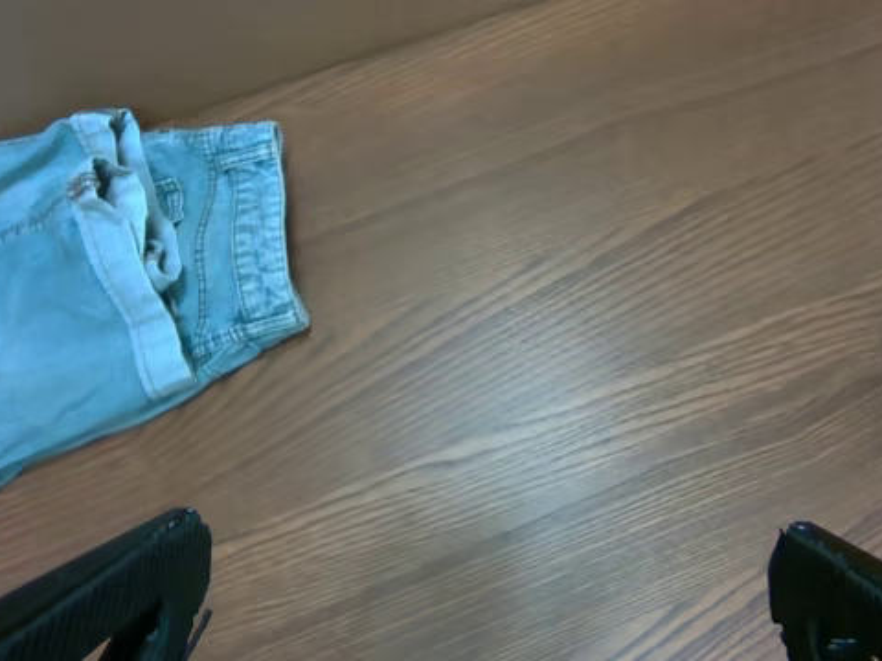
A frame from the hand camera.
Along where the gripper points, the separation between its tips and the denim seen at (98, 285) is 321 mm.
To reach the denim seen at (98, 285), the hand has to go left.
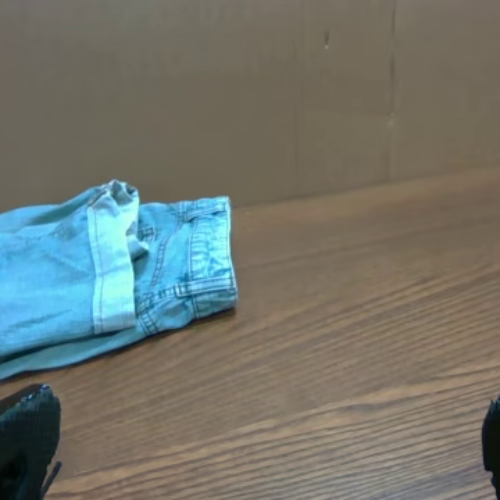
Along where the gripper points, the separation between its tips and the denim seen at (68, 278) is 277 mm.
To reach the denim, the hand has to go left.
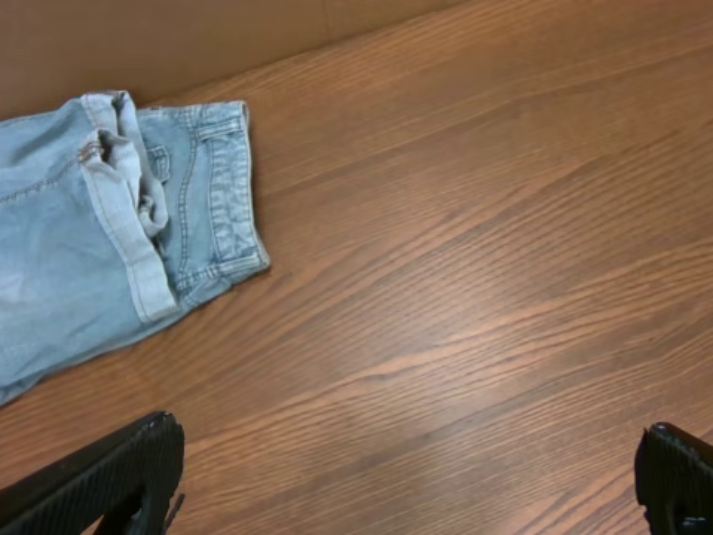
Along where the gripper points, the separation between its tips and the denim shorts seen at (95, 231) is 325 mm.
To reach the denim shorts seen at (95, 231), the hand has to go left.
